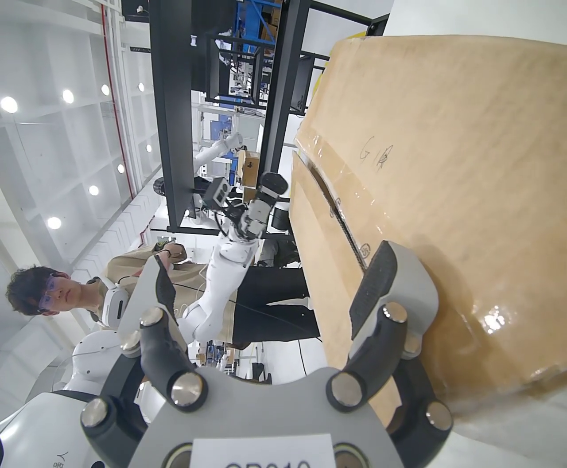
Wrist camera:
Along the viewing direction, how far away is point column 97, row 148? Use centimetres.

approx. 340.6 cm

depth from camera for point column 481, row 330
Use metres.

approx. 0.068 m

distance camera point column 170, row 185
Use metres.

approx. 0.639 m

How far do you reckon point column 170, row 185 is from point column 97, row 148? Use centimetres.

approx. 405.4 cm

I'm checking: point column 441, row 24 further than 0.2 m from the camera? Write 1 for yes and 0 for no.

1

